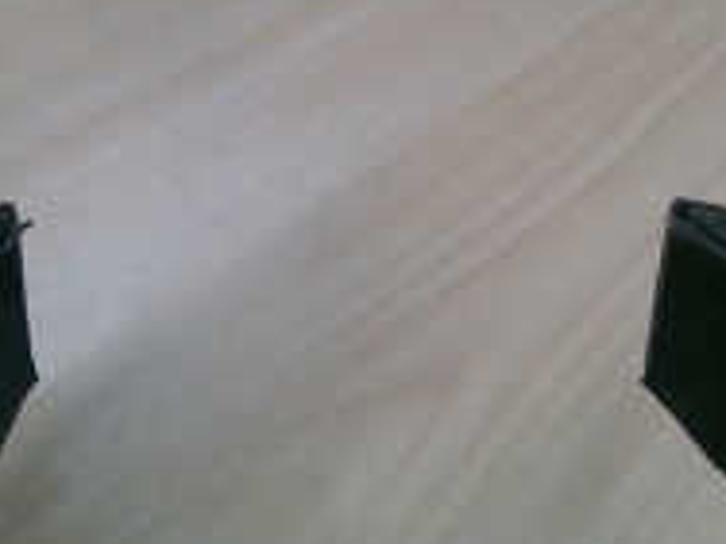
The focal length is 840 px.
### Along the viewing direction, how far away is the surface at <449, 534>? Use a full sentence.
The depth of the surface at <449, 534> is 14.0cm.

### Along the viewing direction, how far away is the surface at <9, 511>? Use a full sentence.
The depth of the surface at <9, 511> is 11.8cm.

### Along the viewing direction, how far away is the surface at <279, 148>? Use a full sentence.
The depth of the surface at <279, 148> is 15.7cm.

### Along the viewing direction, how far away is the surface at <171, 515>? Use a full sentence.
The depth of the surface at <171, 515> is 12.6cm.

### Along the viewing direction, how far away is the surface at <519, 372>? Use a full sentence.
The depth of the surface at <519, 372> is 15.6cm.

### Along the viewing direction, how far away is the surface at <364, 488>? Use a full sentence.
The depth of the surface at <364, 488> is 13.8cm.

